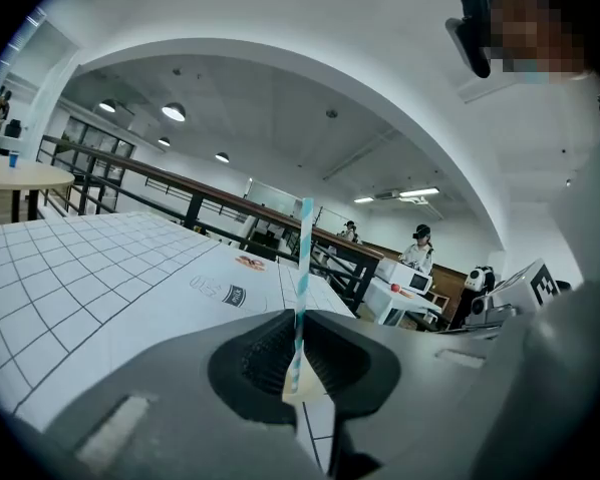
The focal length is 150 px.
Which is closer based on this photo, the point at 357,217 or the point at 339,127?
the point at 339,127

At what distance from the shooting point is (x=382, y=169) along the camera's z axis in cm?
374.1

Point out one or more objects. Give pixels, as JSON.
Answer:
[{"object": "blue-and-white striped straw", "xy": [301, 276]}, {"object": "cream cup", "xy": [301, 385]}]

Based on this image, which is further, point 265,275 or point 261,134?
point 261,134

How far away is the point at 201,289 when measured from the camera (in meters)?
0.306

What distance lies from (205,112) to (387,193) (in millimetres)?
5996

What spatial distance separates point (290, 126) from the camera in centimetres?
345.5

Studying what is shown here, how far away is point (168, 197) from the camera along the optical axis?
15.193 feet

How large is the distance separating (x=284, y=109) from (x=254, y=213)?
3493 mm

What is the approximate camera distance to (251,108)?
9.854 ft

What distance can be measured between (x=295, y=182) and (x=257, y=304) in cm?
546.5

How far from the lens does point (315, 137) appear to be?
360.8 cm

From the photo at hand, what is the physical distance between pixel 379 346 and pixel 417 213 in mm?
5905

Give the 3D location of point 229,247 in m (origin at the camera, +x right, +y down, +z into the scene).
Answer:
(-0.330, 0.033, 0.667)

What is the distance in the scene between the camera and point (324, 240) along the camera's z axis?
98.4cm

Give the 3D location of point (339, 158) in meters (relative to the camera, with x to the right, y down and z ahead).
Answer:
(1.211, -2.472, 4.205)

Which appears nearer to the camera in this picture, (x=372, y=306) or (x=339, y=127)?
(x=372, y=306)

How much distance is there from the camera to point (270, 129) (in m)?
3.818
